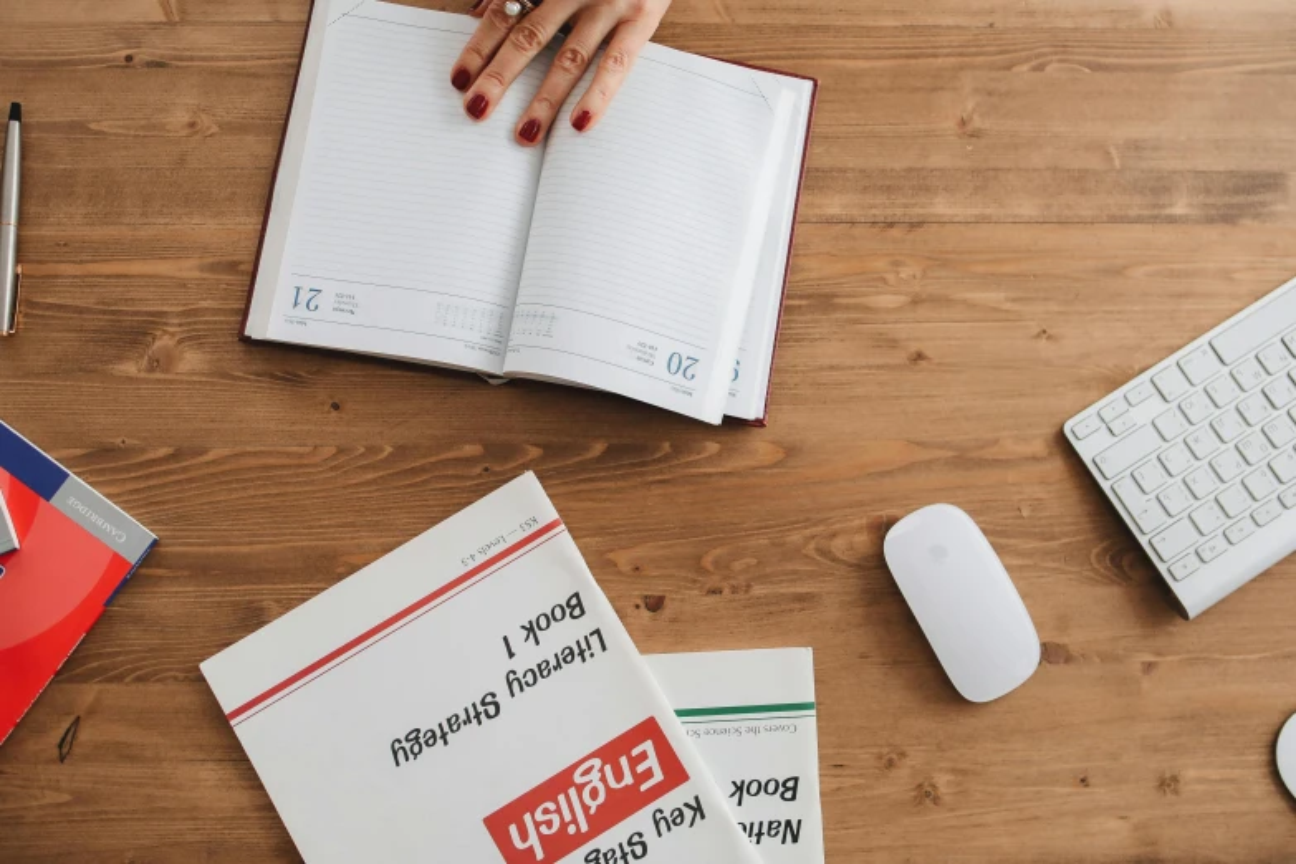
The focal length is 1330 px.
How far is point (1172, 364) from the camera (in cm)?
76.7
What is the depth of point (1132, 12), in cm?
81.2
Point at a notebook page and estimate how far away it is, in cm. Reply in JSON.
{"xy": [651, 237], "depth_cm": 74.1}
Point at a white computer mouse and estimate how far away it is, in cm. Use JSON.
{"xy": [964, 601], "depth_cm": 73.2}
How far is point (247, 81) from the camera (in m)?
0.790
